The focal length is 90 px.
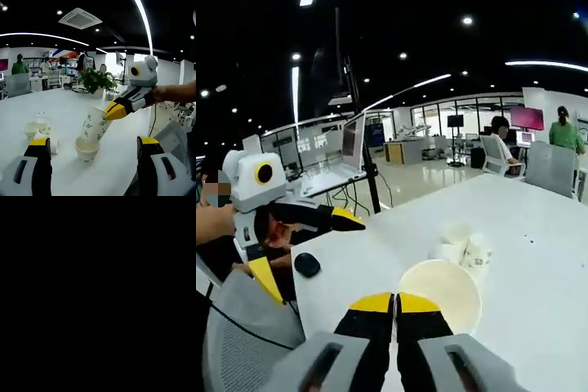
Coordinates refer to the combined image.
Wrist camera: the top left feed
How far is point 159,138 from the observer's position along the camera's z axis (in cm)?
27.6

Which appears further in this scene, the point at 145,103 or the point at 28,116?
the point at 28,116

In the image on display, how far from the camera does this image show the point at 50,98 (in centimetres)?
76.4

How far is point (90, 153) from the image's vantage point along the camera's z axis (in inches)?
7.37

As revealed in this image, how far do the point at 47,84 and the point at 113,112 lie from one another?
301.7cm

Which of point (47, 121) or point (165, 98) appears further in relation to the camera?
point (47, 121)

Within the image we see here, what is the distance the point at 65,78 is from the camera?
308.4cm

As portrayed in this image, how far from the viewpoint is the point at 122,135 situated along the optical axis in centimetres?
39.1

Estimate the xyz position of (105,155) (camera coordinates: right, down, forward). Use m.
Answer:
(0.033, 0.216, 0.273)

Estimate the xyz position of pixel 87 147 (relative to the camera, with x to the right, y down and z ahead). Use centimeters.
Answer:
(-2.7, 13.4, 20.5)

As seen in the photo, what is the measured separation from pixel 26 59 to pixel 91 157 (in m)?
5.232

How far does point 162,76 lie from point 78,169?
5.912 metres

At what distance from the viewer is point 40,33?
6.744 feet

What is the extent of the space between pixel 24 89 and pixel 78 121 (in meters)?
1.284

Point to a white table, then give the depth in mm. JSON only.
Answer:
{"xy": [21, 110], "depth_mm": 448}

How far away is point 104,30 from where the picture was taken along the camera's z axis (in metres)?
3.069

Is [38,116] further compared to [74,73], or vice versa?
[74,73]

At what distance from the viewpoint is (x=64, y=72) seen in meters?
3.985
